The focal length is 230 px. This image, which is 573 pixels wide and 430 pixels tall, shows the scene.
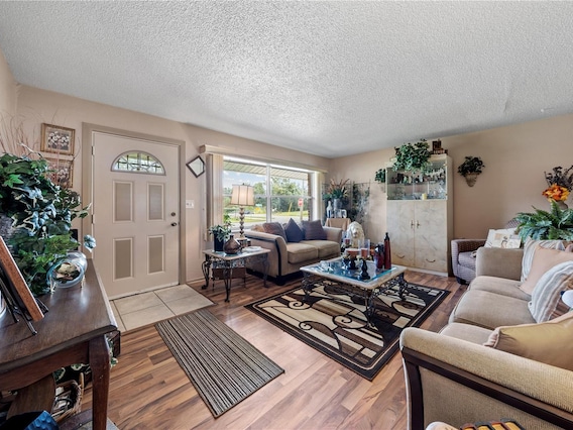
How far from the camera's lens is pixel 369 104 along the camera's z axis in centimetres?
270

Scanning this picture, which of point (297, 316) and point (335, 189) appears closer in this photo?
point (297, 316)

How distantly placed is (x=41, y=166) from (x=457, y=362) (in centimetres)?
198

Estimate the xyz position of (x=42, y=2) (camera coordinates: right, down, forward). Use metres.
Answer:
(-1.46, -1.28, 1.49)

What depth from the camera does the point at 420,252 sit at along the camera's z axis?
3.86 meters

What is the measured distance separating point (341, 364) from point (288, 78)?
7.92 ft

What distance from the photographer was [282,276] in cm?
326

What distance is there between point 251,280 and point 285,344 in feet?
5.76

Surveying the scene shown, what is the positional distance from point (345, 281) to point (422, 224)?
244 cm

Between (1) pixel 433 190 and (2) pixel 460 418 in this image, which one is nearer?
(2) pixel 460 418

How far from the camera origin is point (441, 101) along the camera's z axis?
2.57 meters

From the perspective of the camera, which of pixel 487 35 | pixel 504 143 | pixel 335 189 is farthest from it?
pixel 335 189

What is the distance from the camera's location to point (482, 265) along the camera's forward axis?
2169 mm

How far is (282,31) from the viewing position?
160cm

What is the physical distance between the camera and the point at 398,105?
270cm

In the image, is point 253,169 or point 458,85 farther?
point 253,169

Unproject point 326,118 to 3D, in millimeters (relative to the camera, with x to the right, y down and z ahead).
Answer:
(553, -1315, 3152)

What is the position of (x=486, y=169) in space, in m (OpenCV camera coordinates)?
(3.21, -0.73, 3.55)

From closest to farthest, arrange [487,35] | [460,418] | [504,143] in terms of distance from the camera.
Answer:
[460,418], [487,35], [504,143]

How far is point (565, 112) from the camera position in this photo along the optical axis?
282 cm

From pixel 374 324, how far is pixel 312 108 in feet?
8.11

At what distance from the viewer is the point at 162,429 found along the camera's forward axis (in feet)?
3.94

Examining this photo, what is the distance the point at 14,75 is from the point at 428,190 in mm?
5356
